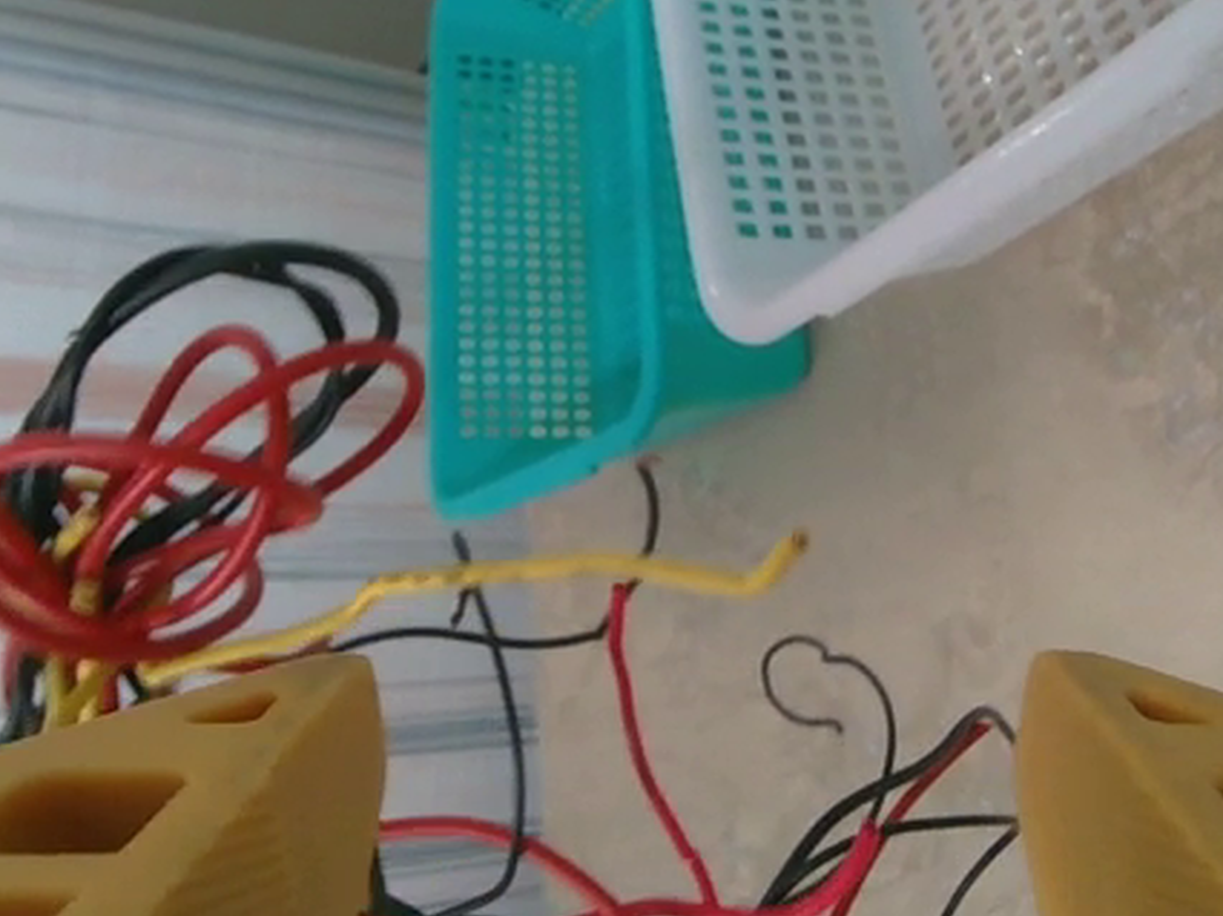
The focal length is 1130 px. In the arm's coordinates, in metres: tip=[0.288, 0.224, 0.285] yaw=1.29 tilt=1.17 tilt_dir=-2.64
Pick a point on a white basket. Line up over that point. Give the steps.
White basket: at (788, 50)
Where the gripper would land: right of the picture
Error right in the picture ≈ -0.266 m
Error up in the picture ≈ 0.225 m
Picture right, in the arm's axes = (cos(yaw), sin(yaw)) = (cos(1.29), sin(1.29)) = (0.277, 0.961)
Picture up, in the arm's axes = (-sin(yaw), cos(yaw)) = (-0.961, 0.277)
Move = error right · picture right + error up · picture up = -0.266 · (0.277, 0.961) + 0.225 · (-0.961, 0.277) = (-0.290, -0.193) m
Target = tip + move = (0.288, 0.224) + (-0.290, -0.193) = (-0.002, 0.031) m
Distance to move = √((-0.290)² + (-0.193)²) = 0.348 m
Already lined up (within 0.02 m)? 0.348 ≥ 0.02, so no
